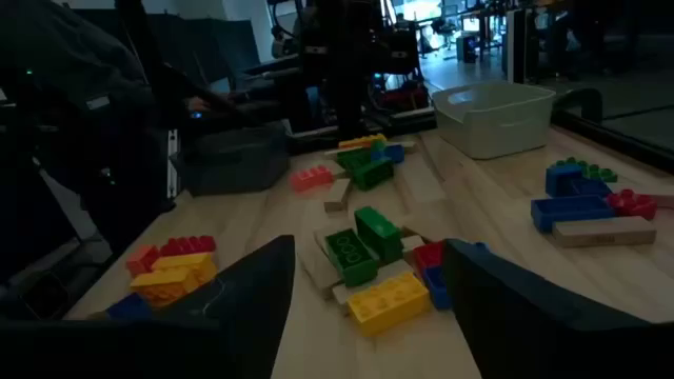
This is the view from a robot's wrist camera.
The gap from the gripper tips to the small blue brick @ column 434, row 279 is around 204 mm.
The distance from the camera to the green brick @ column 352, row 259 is 315 mm.
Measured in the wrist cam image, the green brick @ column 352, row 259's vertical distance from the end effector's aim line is 113 mm down.
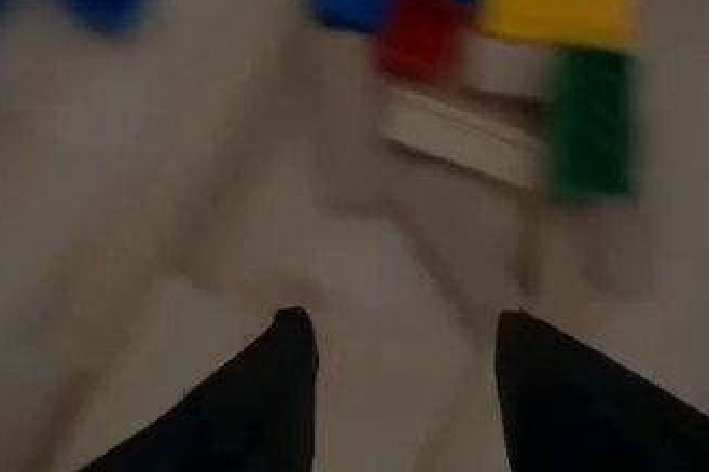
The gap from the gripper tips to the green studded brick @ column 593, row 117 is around 206 mm.
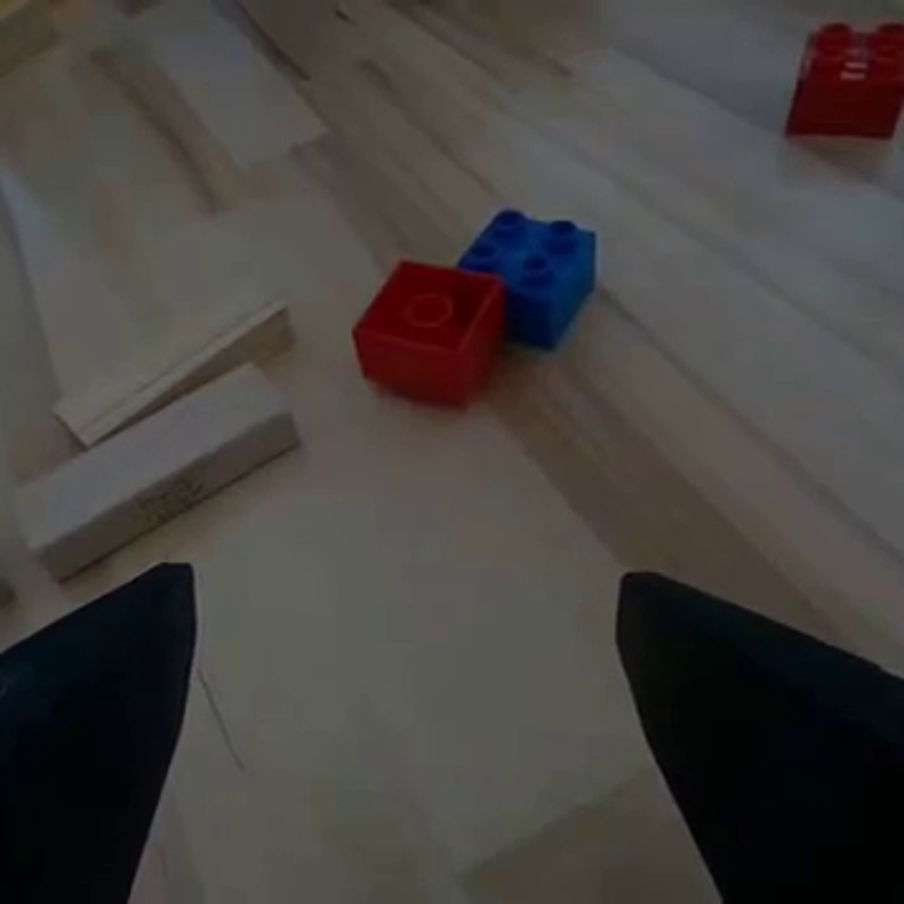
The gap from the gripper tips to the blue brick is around 146 mm.
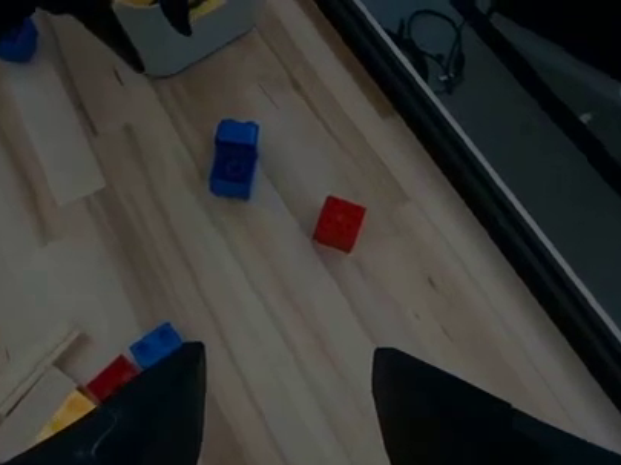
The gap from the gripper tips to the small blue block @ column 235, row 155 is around 300 mm.
